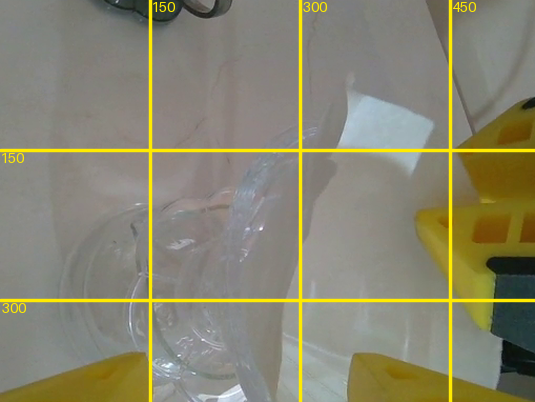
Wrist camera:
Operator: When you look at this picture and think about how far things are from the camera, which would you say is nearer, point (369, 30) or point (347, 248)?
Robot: Point (347, 248).
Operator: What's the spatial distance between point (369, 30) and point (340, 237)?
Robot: 0.404 m.
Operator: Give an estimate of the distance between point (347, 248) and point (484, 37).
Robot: 0.596 m.
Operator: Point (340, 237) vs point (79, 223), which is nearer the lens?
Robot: Point (340, 237).
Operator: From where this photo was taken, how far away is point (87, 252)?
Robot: 0.239 m.
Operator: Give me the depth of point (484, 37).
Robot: 0.619 m.
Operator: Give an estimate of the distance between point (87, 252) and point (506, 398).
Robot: 0.224 m.
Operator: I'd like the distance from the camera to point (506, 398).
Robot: 0.069 m.
